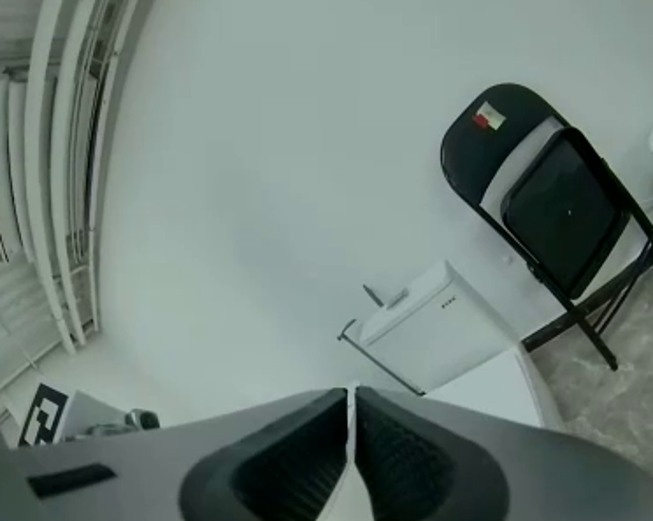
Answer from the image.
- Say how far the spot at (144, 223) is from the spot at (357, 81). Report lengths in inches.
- Around 61.3 inches.
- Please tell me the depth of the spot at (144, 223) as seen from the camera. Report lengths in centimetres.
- Roughly 158.3 centimetres from the viewpoint.
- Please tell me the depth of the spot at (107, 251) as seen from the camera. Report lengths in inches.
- I'd say 77.0 inches.
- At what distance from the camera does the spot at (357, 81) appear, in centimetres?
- The camera is 84.0 centimetres from the spot at (357, 81).
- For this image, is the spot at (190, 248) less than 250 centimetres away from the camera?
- Yep.
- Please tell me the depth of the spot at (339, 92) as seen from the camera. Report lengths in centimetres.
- Approximately 87.7 centimetres.
